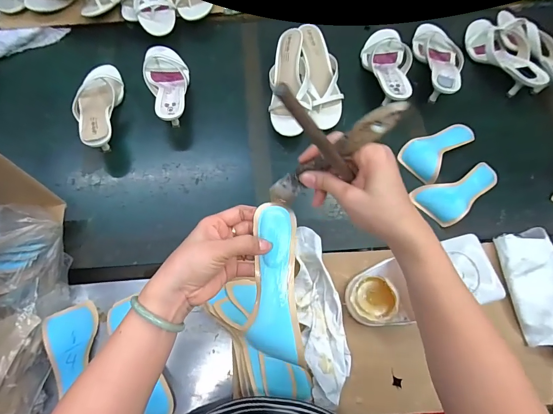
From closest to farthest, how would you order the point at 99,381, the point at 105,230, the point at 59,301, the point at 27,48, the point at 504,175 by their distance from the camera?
the point at 99,381, the point at 59,301, the point at 105,230, the point at 504,175, the point at 27,48

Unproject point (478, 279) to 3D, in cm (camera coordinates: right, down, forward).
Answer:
(28.4, 10.2, 48.8)

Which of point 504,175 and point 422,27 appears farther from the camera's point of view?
point 422,27

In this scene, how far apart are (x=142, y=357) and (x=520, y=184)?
74.9cm

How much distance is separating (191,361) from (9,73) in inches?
29.57

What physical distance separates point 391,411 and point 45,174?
832 millimetres

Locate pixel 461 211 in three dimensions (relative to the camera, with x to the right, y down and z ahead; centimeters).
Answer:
(33.1, 0.8, 62.2)

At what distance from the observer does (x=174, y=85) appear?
727 millimetres

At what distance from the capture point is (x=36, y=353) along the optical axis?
0.440 meters

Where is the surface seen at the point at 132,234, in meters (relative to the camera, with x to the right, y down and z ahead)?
(-0.265, 0.051, 0.602)

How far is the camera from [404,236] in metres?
0.305

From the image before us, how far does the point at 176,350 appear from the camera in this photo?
0.648 metres

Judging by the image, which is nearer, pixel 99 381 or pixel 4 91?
pixel 99 381

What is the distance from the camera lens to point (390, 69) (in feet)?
2.482

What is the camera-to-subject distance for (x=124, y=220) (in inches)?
23.93

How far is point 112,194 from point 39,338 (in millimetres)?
278

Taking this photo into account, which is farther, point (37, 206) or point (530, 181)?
point (530, 181)

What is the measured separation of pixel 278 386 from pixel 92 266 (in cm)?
36.9

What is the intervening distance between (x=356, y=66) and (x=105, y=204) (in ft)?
2.089

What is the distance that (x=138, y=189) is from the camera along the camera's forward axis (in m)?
0.633

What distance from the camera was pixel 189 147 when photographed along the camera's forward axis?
68.8cm

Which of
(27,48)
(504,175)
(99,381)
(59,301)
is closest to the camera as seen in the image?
(99,381)

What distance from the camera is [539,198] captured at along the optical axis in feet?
2.290
